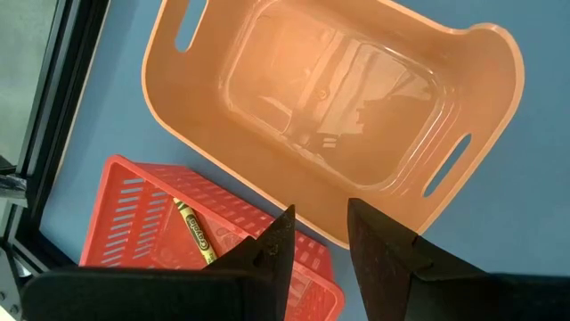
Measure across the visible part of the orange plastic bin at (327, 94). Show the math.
True span ≈ 15.0 cm
Edges: (160, 123), (507, 123)
Apparent span = 507 − 160 = 347 px
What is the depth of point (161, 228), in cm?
23.5
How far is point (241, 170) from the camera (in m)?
0.143
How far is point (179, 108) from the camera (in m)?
0.164
